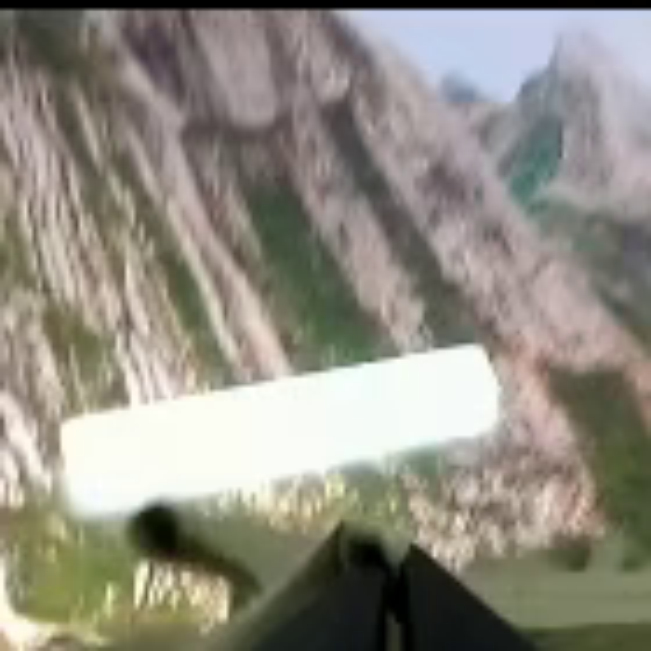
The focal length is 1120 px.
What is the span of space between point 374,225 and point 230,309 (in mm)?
101

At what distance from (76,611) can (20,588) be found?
2.6 centimetres

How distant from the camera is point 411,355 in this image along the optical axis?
58.5 cm

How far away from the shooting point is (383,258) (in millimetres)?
613

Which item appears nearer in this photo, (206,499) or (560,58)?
(206,499)

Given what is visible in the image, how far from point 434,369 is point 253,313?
0.323 ft

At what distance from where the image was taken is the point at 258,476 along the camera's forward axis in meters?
0.53

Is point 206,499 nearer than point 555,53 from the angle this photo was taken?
Yes

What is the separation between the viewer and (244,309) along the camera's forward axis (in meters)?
0.58

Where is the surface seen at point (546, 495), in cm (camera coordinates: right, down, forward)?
(11.2, 8.6, 55.9)

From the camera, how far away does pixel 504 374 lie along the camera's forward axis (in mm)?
590

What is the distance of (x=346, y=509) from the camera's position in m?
0.53

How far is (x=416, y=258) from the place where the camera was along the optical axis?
617mm

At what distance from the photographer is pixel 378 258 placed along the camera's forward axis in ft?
2.01

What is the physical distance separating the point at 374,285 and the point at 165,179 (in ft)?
0.42

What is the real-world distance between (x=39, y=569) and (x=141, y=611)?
0.160 ft

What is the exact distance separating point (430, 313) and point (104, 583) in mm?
223

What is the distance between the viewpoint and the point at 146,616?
0.49 metres

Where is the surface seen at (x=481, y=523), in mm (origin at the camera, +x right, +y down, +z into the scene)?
(77, 97, 544)

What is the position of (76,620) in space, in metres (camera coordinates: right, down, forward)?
(-0.108, 0.129, 0.482)
